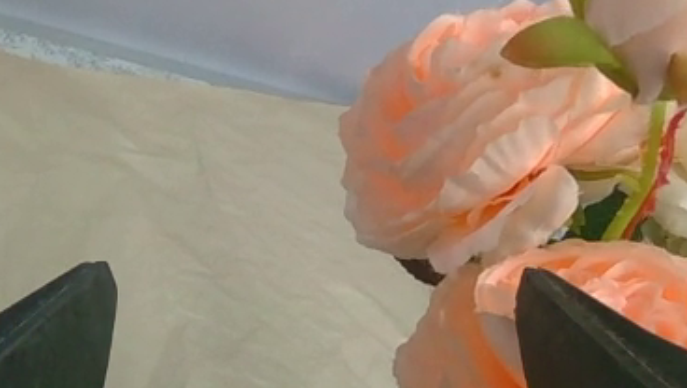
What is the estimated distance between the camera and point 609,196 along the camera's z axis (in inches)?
6.72

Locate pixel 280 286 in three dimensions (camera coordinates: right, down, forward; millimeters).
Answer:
(-54, 79, 688)

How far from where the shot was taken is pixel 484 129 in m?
0.148

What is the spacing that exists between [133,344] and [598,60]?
0.508 m

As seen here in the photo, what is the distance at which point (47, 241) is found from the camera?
597 millimetres

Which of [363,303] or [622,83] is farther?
[363,303]

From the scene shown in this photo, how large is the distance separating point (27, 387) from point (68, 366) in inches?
0.70

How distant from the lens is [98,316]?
0.140m

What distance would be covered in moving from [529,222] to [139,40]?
2.339 feet

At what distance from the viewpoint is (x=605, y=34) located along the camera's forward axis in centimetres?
12.6

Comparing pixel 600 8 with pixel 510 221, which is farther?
pixel 510 221

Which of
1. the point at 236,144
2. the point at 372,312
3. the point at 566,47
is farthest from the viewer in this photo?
the point at 236,144

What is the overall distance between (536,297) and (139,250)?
1.757 feet

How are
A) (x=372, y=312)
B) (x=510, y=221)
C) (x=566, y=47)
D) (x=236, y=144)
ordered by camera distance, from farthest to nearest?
(x=236, y=144)
(x=372, y=312)
(x=510, y=221)
(x=566, y=47)

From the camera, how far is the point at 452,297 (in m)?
0.161

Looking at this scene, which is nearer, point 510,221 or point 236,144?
point 510,221

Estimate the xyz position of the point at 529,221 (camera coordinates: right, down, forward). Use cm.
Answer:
(3.5, 0.5, 15.3)

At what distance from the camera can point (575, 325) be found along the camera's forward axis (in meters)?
0.118

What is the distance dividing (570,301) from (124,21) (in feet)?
2.405

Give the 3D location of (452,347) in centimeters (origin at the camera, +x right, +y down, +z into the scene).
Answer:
(2.1, 3.0, 15.8)

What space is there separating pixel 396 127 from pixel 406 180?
11mm

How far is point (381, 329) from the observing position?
28.17 inches

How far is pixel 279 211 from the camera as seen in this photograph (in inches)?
29.48
